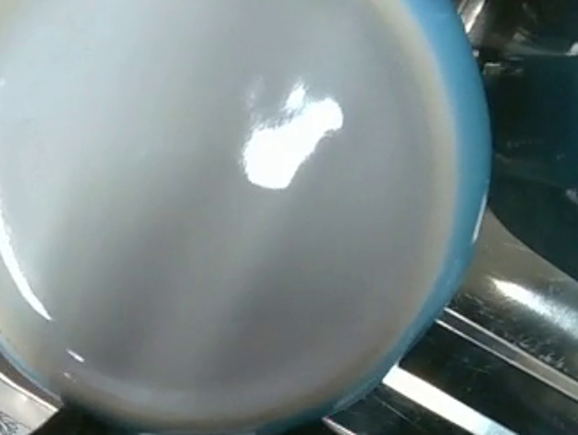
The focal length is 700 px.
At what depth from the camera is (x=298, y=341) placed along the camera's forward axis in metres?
0.101

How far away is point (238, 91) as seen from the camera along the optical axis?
9.7cm

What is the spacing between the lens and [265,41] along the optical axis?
95mm

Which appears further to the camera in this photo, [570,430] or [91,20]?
[570,430]

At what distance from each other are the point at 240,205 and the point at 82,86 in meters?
0.027

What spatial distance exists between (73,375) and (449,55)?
7.0 centimetres

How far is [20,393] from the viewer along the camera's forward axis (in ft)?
0.619

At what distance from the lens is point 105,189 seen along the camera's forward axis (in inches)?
3.92

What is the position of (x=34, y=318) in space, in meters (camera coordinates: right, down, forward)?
(-0.039, 0.015, 0.103)

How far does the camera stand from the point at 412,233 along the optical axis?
0.097m

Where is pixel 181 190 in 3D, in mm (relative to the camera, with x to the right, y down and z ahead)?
(-15, -4, 99)

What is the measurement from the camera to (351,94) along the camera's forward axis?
0.312 ft

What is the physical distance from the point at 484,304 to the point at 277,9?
0.377 ft

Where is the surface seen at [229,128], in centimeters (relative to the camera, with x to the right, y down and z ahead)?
(-0.8, -1.2, 9.7)

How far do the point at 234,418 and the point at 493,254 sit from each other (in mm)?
99

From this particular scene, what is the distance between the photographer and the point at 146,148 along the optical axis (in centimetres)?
9.8

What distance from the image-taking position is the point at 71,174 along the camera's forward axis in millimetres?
99

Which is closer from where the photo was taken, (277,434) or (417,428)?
(277,434)

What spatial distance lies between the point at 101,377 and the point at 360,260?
0.142 feet

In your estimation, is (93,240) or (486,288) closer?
(93,240)

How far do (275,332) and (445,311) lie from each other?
0.094 m
